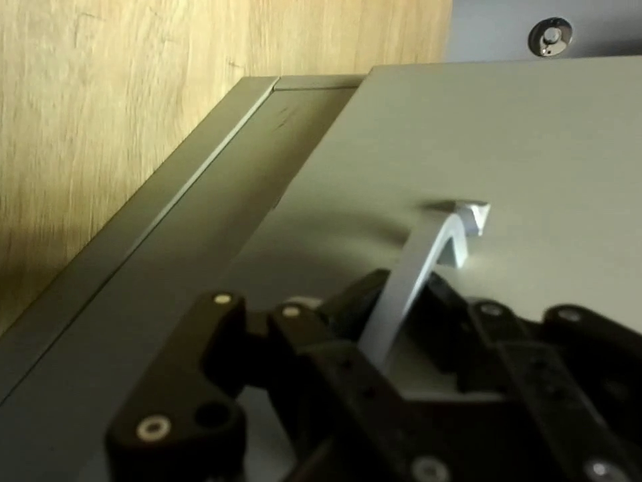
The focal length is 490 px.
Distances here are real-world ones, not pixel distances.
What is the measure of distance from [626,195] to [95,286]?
0.263m

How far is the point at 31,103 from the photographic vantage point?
0.858ft

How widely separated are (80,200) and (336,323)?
231 millimetres

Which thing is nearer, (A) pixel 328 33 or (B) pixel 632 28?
(A) pixel 328 33

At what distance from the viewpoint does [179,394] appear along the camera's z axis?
0.092m

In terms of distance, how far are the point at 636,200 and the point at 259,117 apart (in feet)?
0.801

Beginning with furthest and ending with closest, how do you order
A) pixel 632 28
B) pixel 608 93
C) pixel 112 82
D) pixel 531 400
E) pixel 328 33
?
pixel 632 28, pixel 328 33, pixel 112 82, pixel 608 93, pixel 531 400

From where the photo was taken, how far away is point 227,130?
35.0 centimetres

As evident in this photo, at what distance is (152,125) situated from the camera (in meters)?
0.331

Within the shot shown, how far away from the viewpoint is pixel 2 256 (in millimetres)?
262

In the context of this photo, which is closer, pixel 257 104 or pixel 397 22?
pixel 257 104

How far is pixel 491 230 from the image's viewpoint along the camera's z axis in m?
0.191

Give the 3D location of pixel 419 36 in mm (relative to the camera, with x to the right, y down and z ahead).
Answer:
(130, -271, 659)

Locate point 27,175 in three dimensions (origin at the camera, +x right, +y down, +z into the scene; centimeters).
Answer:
(-16.4, -3.7, 26.6)

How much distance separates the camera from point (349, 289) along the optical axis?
14.4 cm

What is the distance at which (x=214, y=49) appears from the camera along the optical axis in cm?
36.5

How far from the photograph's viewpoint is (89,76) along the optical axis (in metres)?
0.287

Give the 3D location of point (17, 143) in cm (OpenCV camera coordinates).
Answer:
(-16.5, -5.3, 25.9)

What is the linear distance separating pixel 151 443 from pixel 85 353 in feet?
0.637

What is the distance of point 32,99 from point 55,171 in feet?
0.134

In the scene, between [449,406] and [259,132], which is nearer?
[449,406]

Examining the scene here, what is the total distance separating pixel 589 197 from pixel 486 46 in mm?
1023

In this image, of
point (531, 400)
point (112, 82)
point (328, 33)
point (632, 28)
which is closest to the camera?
point (531, 400)
